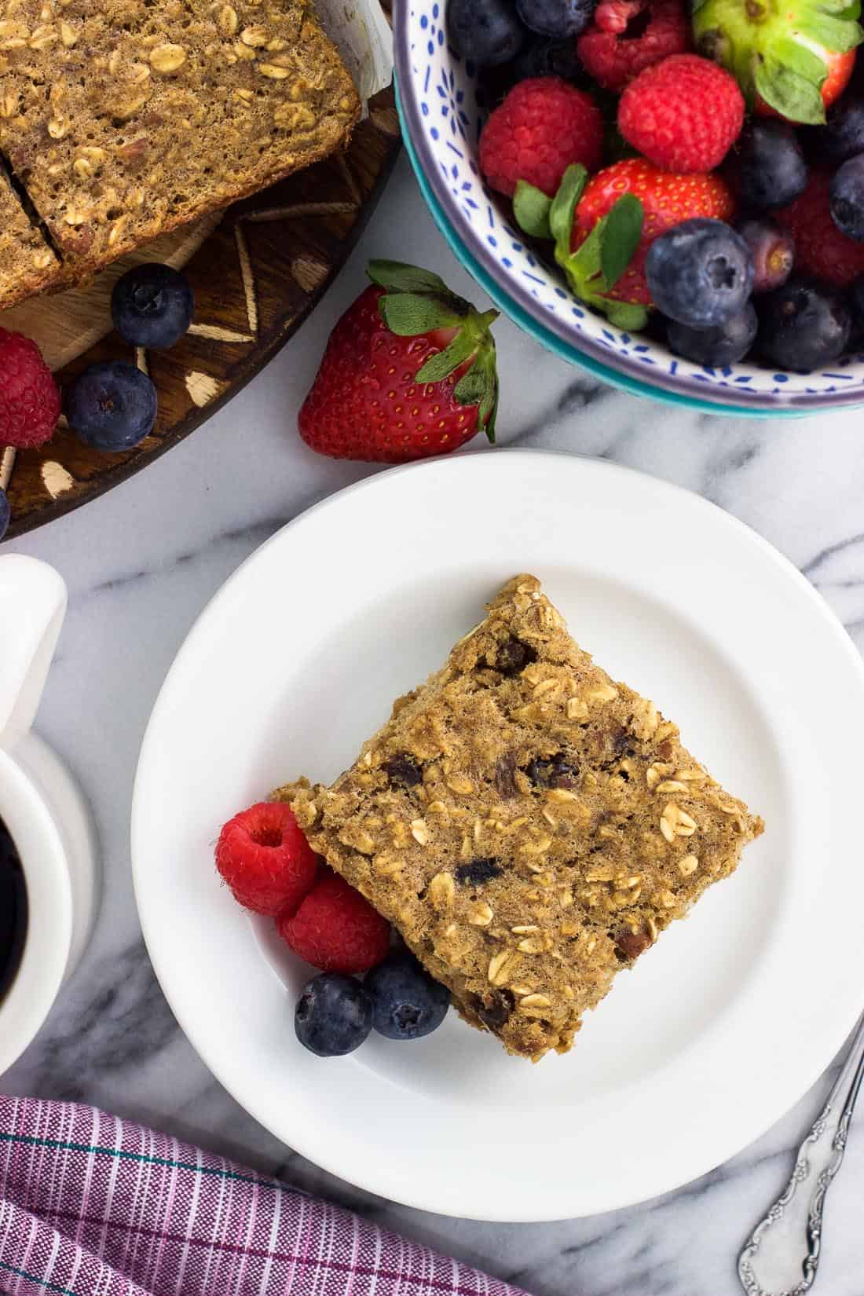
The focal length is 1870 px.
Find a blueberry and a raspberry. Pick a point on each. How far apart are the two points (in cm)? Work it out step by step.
Blueberry: at (700, 272), depth ~ 31.2 cm
Raspberry: at (682, 113), depth ~ 31.4 cm
Offset across the image ~ 2.7 cm
Depth offset = 31.4 - 31.2 = 0.2 cm
Distance = sqrt(offset across the image**2 + depth offset**2) = sqrt(2.7**2 + 0.2**2) = 2.7 cm
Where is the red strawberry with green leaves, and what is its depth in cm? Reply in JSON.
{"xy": [620, 228], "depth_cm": 32.0}
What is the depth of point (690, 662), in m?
0.429
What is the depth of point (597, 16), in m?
0.324
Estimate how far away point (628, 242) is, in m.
0.322
